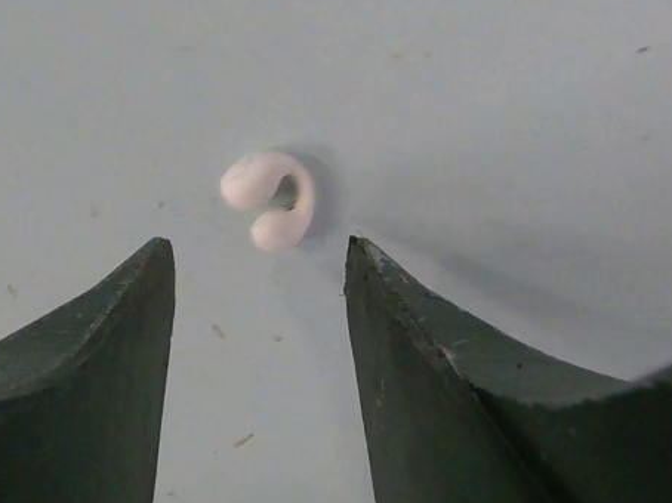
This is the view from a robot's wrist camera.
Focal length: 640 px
The approach depth from the fingertips to the white earbud is about 3.2 centimeters.
